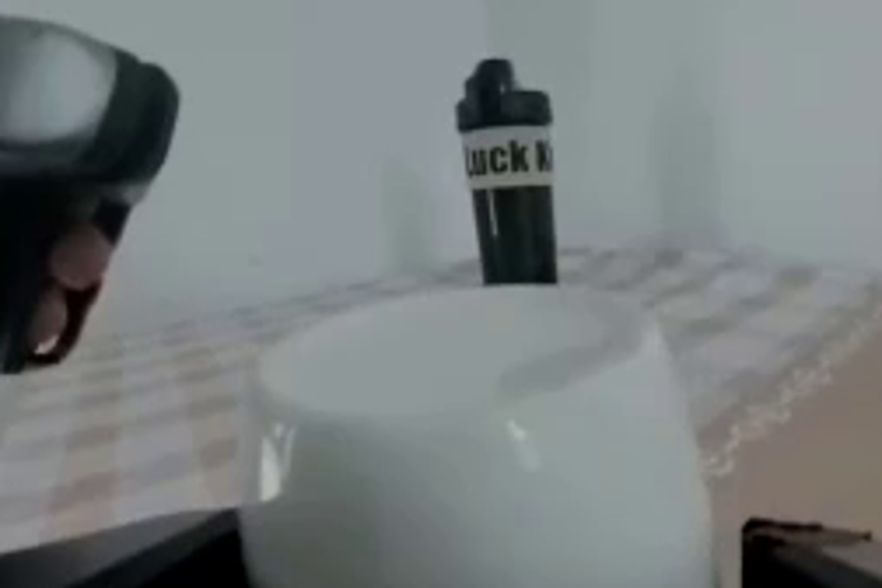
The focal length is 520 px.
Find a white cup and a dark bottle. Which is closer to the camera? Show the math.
White cup: pixel (481, 516), depth ~ 5.5 cm
Dark bottle: pixel (498, 117), depth ~ 43.5 cm
Comparison: 5.5 < 43.5
Closer: white cup
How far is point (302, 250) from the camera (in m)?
0.661
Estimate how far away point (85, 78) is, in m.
0.079
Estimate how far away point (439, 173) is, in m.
0.770
